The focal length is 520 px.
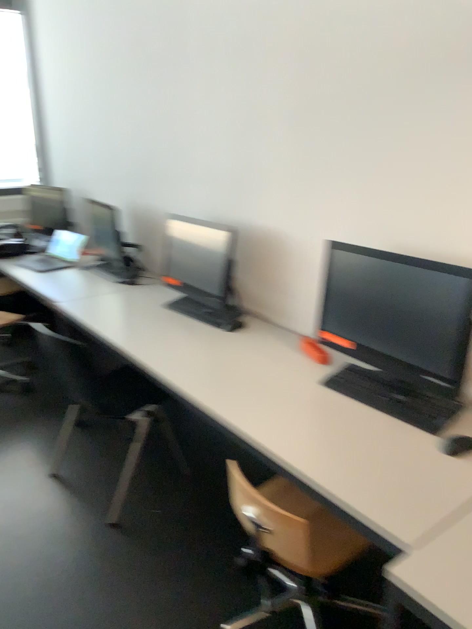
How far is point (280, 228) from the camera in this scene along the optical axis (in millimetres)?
2463

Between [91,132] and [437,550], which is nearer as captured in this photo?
[437,550]

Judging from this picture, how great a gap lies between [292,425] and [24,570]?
4.04 feet

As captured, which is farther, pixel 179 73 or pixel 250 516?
pixel 179 73

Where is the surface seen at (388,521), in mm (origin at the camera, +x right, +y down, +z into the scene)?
(358, 498, 1220)

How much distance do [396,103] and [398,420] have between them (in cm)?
108

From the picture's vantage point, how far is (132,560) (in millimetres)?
2041

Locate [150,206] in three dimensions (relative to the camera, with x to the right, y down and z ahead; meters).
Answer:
(-0.58, -0.69, 3.56)

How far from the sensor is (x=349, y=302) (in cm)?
200

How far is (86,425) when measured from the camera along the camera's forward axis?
3031mm

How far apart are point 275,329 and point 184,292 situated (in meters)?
0.69

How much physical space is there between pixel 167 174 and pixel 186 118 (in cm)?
42

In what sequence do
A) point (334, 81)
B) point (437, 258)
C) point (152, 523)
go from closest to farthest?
point (437, 258) < point (334, 81) < point (152, 523)

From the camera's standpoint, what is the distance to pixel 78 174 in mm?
4680

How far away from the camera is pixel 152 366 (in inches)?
84.1

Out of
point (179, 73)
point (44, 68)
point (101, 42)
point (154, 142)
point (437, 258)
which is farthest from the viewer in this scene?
point (44, 68)

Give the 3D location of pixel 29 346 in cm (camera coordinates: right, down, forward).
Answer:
(-161, 30, 410)

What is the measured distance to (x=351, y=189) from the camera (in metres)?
2.06

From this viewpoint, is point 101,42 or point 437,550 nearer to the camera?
point 437,550

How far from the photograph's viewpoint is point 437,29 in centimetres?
164

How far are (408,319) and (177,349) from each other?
985mm

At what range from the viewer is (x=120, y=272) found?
137 inches

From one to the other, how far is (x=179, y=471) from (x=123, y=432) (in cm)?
59
